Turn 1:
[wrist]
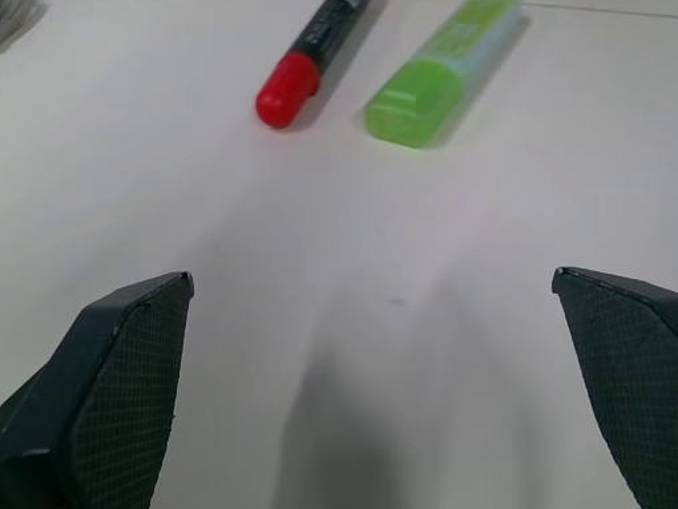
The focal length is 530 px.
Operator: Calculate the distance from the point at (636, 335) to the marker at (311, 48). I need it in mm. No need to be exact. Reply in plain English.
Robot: As the crow flies, the point at (636, 335) to the marker at (311, 48) is 182 mm.
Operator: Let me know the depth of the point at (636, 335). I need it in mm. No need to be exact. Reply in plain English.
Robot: From where the picture was taken, the point at (636, 335) is about 77 mm away.
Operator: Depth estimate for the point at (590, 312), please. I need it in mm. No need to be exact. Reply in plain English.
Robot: Relative to the camera, the point at (590, 312) sits at a depth of 90 mm.
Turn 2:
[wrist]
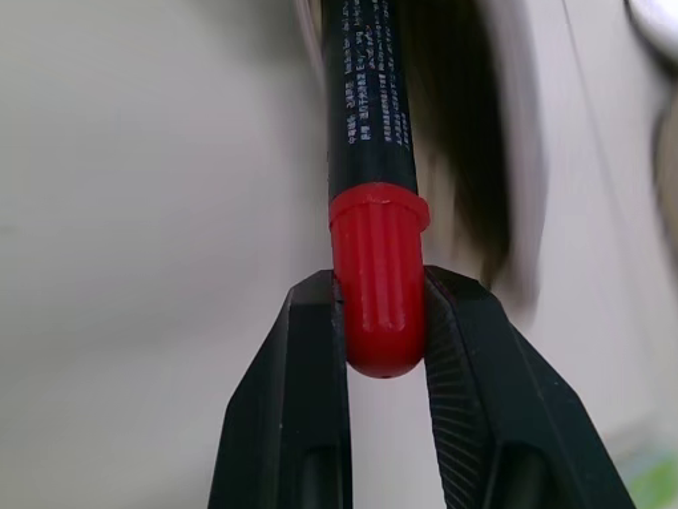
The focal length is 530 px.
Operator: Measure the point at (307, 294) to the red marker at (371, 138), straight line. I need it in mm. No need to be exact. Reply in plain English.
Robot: The point at (307, 294) and the red marker at (371, 138) sit about 35 mm from each other.
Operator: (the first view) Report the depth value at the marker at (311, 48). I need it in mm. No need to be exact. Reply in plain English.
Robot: The marker at (311, 48) sits 220 mm from the camera.
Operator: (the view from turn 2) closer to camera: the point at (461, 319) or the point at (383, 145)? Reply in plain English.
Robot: Comparing how far the point at (461, 319) and the point at (383, 145) are from the camera, the nearer is the point at (461, 319).
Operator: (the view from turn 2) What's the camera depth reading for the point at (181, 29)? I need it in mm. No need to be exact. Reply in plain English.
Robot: From where the picture was taken, the point at (181, 29) is about 147 mm away.
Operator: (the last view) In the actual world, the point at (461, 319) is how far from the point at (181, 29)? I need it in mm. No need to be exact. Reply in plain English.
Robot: Between the point at (461, 319) and the point at (181, 29), the distance is 119 mm.
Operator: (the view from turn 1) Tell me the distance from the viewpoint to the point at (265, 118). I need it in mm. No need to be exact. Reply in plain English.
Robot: Looking through the camera, the point at (265, 118) is about 202 mm away.
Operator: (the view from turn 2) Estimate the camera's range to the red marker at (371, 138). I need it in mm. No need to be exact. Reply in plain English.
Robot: The distance from the camera to the red marker at (371, 138) is 102 mm.
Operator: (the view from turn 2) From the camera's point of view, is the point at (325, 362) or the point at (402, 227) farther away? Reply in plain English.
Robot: Of the point at (402, 227) and the point at (325, 362), the one sitting further away is the point at (402, 227).
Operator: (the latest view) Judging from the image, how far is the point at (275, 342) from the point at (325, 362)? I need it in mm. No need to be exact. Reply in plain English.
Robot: The direct distance between the point at (275, 342) and the point at (325, 362) works out to 10 mm.
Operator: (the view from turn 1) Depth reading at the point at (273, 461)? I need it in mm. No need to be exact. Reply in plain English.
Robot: Measured from the camera, the point at (273, 461) is 122 mm away.
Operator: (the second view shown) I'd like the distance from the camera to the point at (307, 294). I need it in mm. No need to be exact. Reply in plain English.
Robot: From where the picture was taken, the point at (307, 294) is about 86 mm away.
